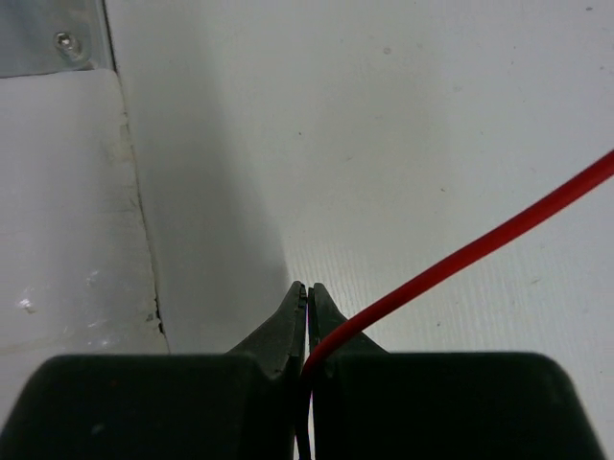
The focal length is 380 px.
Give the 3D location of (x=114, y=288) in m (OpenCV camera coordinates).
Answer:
(-0.094, 0.027, 0.180)

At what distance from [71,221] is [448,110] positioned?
0.683 feet

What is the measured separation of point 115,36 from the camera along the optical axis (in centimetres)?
19.0

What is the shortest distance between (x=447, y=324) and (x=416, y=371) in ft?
0.628

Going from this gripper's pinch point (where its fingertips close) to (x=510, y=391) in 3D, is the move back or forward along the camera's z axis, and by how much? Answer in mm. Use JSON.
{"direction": "back", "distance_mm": 117}

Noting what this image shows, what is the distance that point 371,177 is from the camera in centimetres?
20.7

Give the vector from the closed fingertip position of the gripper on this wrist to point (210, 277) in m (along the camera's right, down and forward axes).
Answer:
(-0.049, -0.001, 0.041)

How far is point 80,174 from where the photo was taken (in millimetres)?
180

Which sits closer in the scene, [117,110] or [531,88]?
[117,110]

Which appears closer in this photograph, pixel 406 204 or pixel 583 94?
pixel 406 204

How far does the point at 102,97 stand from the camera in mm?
183

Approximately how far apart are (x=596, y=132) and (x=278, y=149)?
0.652 ft

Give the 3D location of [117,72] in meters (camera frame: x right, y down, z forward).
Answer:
(-0.099, -0.082, 0.190)

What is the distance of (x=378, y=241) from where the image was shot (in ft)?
0.673

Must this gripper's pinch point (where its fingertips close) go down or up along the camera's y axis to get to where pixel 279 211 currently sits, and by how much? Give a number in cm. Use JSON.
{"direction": "up", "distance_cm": 3.4}

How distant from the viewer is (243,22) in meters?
0.201

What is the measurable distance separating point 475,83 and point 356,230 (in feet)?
0.376

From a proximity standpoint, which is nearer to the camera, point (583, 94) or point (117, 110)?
point (117, 110)

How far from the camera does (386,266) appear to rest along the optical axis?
20.5cm

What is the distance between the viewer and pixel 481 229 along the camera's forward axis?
0.708 feet

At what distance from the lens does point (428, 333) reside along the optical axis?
206 mm

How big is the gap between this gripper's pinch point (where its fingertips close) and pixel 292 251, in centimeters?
5.1

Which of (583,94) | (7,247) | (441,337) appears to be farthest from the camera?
(583,94)

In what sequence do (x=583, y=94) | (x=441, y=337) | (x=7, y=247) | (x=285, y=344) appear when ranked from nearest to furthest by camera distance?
(x=285, y=344), (x=7, y=247), (x=441, y=337), (x=583, y=94)

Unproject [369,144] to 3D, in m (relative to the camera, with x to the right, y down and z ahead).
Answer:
(0.032, -0.049, 0.208)

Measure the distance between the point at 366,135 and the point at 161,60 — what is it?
114 millimetres
